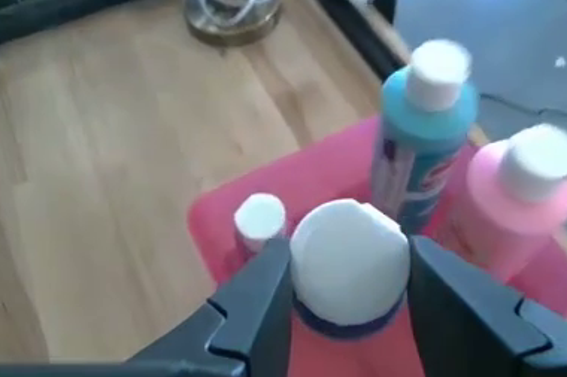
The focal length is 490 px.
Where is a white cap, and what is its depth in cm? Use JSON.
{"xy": [540, 164], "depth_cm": 19.4}
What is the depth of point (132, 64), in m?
0.451
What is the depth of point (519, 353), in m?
0.059
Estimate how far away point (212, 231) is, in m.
0.298
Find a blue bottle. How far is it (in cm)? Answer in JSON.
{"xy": [430, 97], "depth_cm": 22.9}
